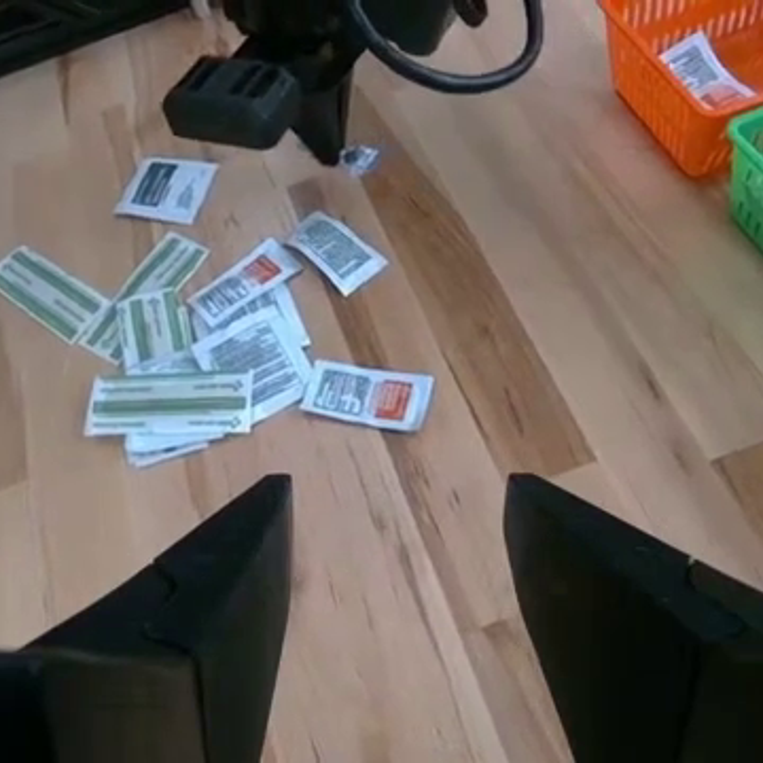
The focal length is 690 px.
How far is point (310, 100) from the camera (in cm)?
35.0
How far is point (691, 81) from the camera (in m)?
0.391
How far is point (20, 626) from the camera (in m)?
0.324
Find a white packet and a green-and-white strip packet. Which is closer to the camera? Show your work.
White packet: pixel (361, 395), depth ≈ 34.7 cm
Green-and-white strip packet: pixel (30, 282), depth ≈ 42.4 cm
Compare the depths: 34.7 < 42.4
Answer: white packet
